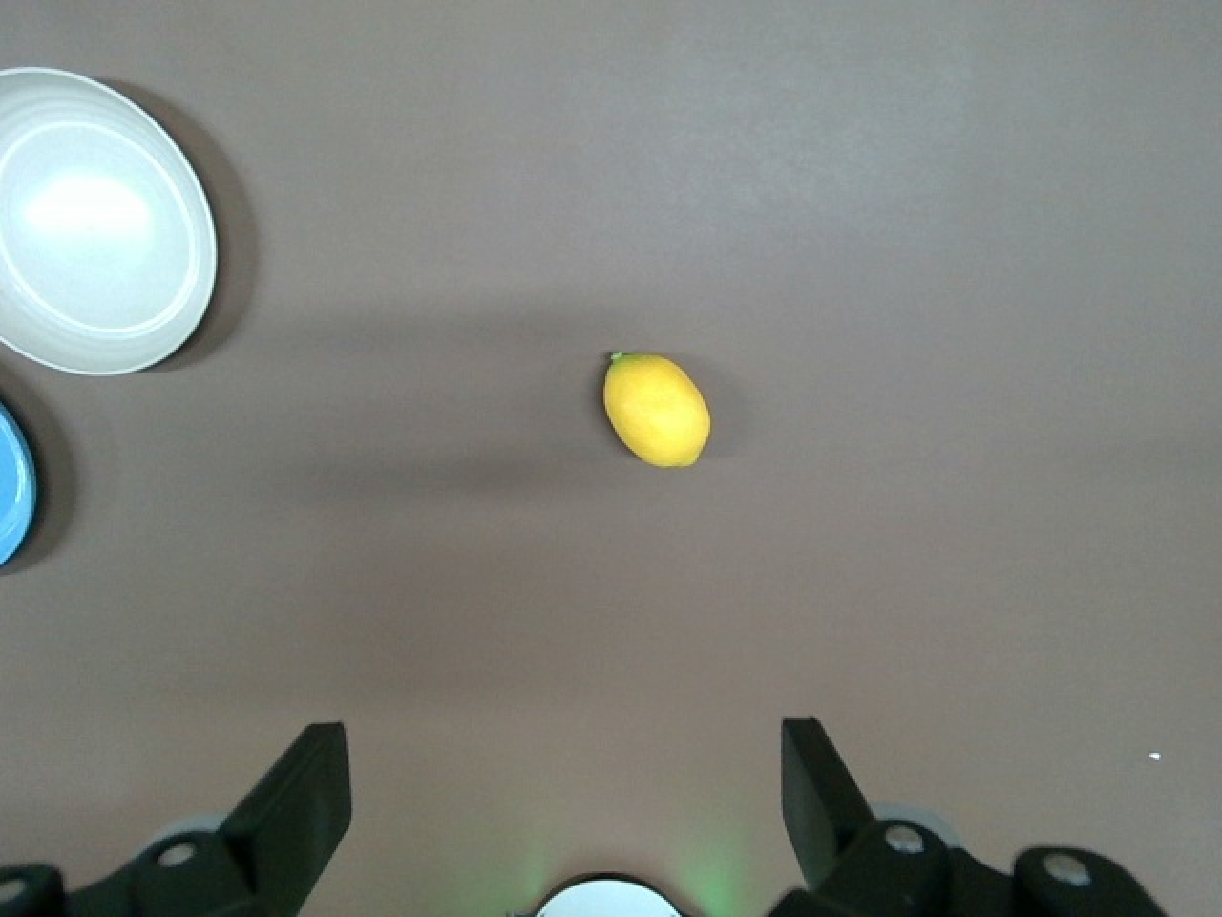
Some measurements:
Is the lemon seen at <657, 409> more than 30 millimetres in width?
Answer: yes
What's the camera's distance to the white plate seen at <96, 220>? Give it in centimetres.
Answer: Depth: 51.4 centimetres.
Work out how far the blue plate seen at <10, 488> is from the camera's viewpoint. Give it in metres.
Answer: It's about 0.570 metres away.
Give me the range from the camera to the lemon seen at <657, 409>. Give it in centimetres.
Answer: Maybe 48.3 centimetres.
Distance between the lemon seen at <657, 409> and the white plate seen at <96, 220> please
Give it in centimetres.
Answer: Roughly 41.6 centimetres in a straight line.
